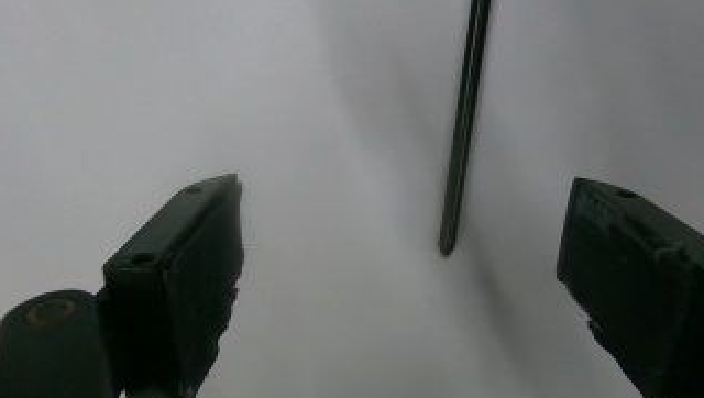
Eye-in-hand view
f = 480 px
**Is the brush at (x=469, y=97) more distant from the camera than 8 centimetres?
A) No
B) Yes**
B

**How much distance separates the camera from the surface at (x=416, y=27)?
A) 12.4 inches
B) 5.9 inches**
B

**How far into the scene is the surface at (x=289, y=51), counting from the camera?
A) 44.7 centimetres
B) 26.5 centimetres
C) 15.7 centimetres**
C

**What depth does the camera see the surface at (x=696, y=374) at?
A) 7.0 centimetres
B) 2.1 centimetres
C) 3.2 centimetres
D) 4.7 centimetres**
A

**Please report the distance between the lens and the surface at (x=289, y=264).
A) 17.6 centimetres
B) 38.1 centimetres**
A

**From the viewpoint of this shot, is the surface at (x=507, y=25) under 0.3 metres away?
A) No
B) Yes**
B

